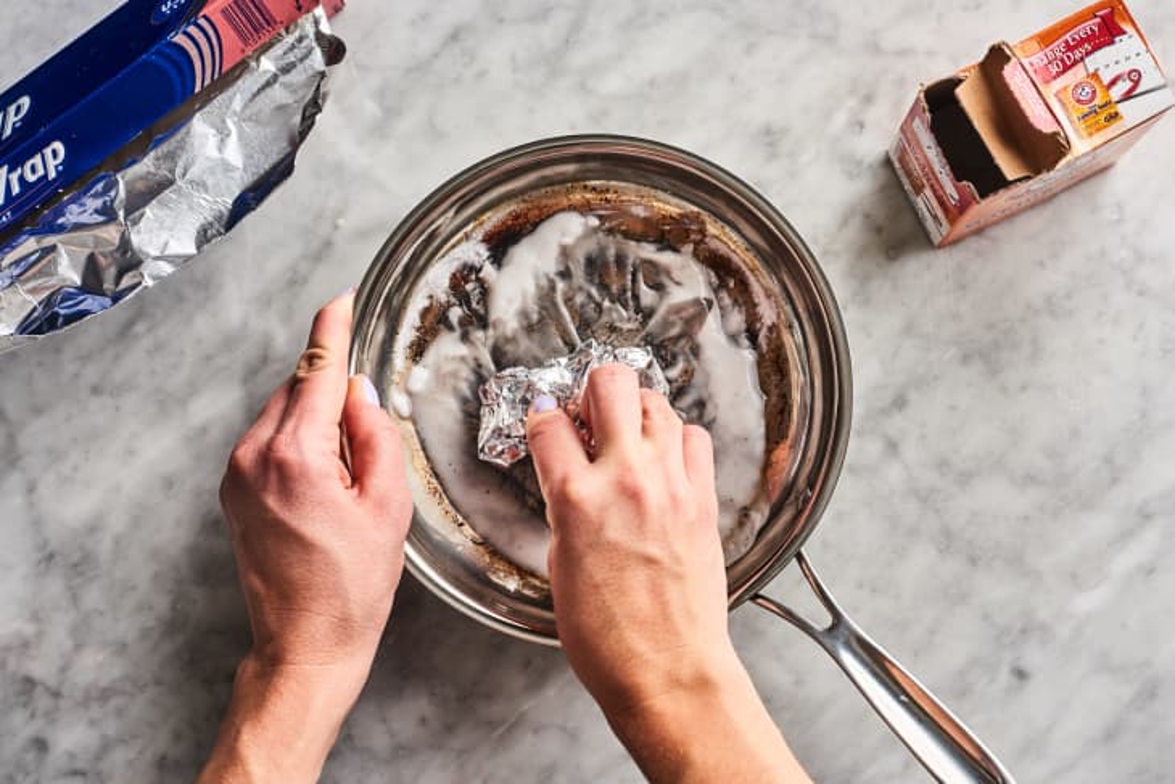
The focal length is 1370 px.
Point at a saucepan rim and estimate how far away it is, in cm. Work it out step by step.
Position in the image: (813, 322)
Edges: (412, 211), (842, 462)
Apparent size = √((842 − 412)² + (462 − 211)²) = 498 px
True size ≈ 24.0 cm
Depth = focal length × true size ÷ apparent size = 1370 × 24.0 ÷ 498 = 66.0 cm
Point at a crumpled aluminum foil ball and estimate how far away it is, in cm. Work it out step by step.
Position in the image: (554, 383)
Edges: (478, 430), (646, 348)
Apparent size = √((646 − 478)² + (430 − 348)²) = 187 px
True size ≈ 9.2 cm
Depth = focal length × true size ÷ apparent size = 1370 × 9.2 ÷ 187 = 67.4 cm
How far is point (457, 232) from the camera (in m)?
0.69
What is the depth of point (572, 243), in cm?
70.2
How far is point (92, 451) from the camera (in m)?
0.73
